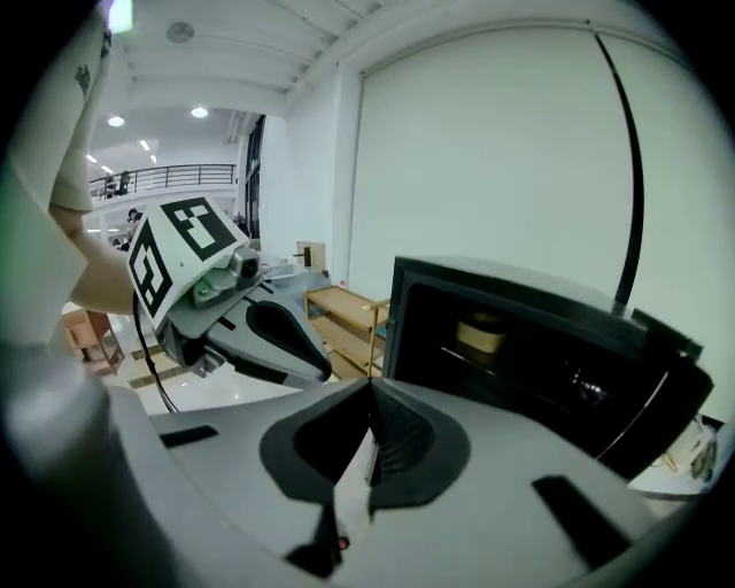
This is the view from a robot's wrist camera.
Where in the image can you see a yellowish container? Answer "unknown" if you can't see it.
x=482, y=333
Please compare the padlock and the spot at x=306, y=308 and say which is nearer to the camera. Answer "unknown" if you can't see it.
unknown
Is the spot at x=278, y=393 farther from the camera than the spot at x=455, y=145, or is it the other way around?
The spot at x=278, y=393
